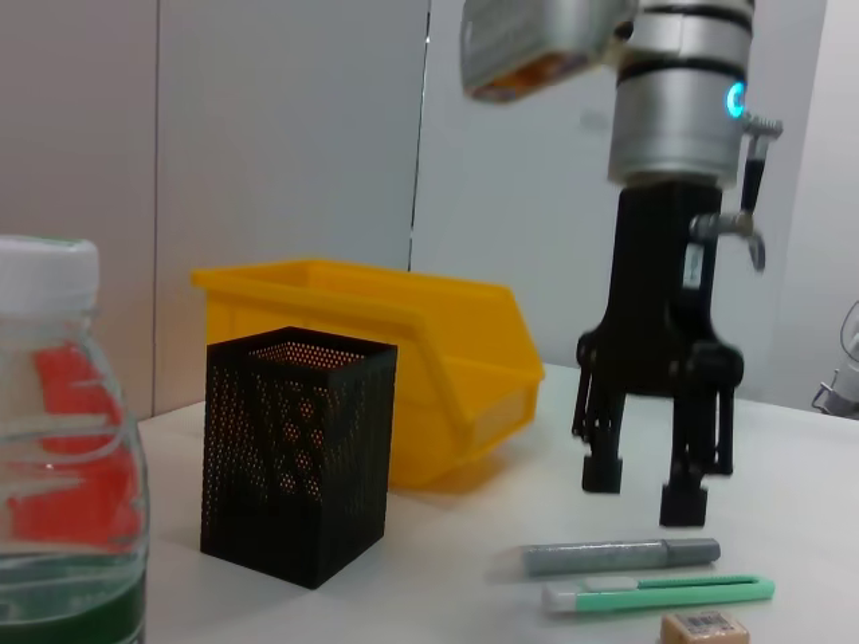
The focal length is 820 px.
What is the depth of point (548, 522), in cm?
49.2
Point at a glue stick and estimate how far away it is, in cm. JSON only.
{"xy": [622, 554], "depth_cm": 43.6}
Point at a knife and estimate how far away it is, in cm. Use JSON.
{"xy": [657, 593], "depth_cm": 39.9}
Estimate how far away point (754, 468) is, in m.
0.611
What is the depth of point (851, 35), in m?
1.780
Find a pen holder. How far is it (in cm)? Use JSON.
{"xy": [297, 450], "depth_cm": 38.8}
